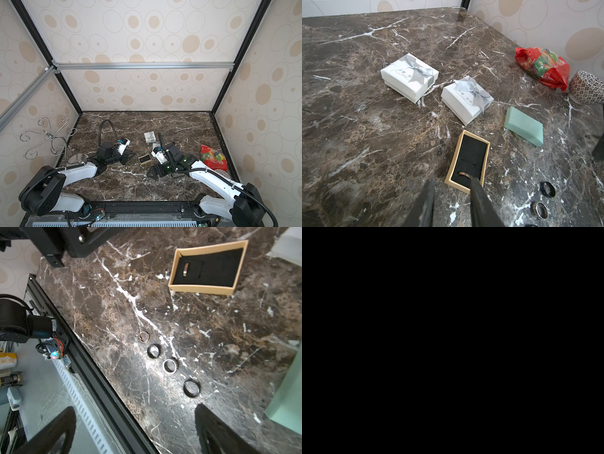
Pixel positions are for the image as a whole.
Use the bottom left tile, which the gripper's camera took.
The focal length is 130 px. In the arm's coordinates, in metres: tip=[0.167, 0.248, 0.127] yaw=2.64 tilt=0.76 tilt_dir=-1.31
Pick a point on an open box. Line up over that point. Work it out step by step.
Open box: pixel (201, 288)
Spot straight below the gripper: (178, 379)
Error right in the image ≈ 0.036 m
Error up in the image ≈ 0.115 m
Image right, in the arm's axes = (cos(yaw), sin(yaw)) = (cos(2.64), sin(2.64)) = (-0.877, 0.481)
Image up, in the arm's axes = (-sin(yaw), cos(yaw)) = (-0.481, -0.877)
Move = error right × image right + error up × image up = 0.036 × (-0.877, 0.481) + 0.115 × (-0.481, -0.877) = (-0.087, -0.084) m
New position = tip + move = (0.167, 0.248) + (-0.087, -0.084) = (0.080, 0.164) m
Distance to move = √((-0.087)² + (-0.084)²) = 0.121 m
Lined up before moving (within 0.02 m)? 0.121 ≥ 0.02, so no
